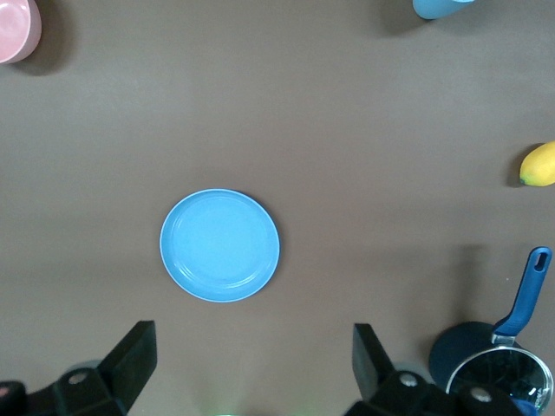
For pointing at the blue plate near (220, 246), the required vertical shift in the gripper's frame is down.
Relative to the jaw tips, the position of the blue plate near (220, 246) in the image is higher.
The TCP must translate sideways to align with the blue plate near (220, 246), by 9 cm to the left.
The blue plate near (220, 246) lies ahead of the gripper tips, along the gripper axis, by 41 cm.
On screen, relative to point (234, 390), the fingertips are higher.
